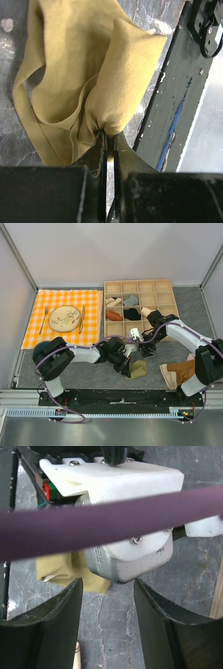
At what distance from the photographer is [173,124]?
9.81 inches

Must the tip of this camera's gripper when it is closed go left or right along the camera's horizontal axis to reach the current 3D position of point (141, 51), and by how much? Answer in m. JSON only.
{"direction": "right", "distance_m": 0.020}

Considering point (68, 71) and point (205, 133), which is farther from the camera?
point (205, 133)

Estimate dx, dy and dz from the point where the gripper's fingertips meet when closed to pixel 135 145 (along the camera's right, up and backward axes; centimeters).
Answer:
(2.9, -1.8, -5.4)

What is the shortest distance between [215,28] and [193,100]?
4.02 inches

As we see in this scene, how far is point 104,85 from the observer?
11.6 centimetres

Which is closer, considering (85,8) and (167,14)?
(85,8)

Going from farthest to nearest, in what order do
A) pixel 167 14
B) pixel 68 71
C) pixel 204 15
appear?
pixel 204 15 → pixel 167 14 → pixel 68 71

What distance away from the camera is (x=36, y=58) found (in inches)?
4.22

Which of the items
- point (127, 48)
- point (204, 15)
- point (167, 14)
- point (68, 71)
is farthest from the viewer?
point (204, 15)

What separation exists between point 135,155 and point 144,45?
0.204 ft

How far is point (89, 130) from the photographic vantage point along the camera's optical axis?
0.438 ft

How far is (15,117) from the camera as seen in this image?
0.113 meters

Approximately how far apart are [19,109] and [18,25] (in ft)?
0.161

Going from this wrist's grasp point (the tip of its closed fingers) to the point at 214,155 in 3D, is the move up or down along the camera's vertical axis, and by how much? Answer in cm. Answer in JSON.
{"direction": "down", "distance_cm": 8.1}

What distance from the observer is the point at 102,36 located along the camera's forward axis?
0.430ft

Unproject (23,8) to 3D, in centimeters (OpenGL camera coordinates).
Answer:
(-5.1, 5.9, -10.4)

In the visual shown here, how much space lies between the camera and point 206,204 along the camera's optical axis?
3.0 cm

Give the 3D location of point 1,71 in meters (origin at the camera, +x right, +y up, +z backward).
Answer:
(-0.063, 0.023, -0.103)

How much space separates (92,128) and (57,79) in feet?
0.136

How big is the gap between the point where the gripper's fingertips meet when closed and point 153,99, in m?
0.085

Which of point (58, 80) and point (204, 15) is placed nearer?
point (58, 80)

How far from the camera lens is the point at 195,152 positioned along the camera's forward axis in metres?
0.323

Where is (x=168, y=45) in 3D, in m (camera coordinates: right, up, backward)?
(0.065, 0.075, -0.209)

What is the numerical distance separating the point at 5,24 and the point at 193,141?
11.81 inches

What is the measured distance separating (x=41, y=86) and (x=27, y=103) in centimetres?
1.4

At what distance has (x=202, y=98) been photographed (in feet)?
0.962
